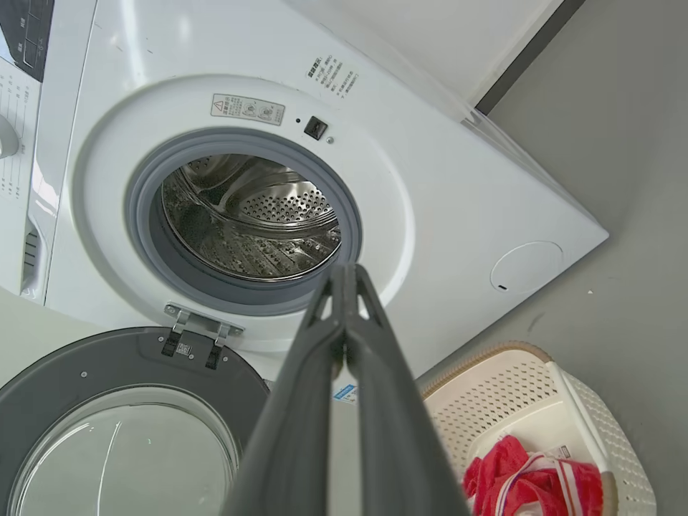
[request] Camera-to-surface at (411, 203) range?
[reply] 0.47 meters
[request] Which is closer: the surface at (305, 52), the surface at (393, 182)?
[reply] The surface at (305, 52)
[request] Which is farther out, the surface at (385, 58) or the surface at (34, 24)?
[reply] The surface at (385, 58)
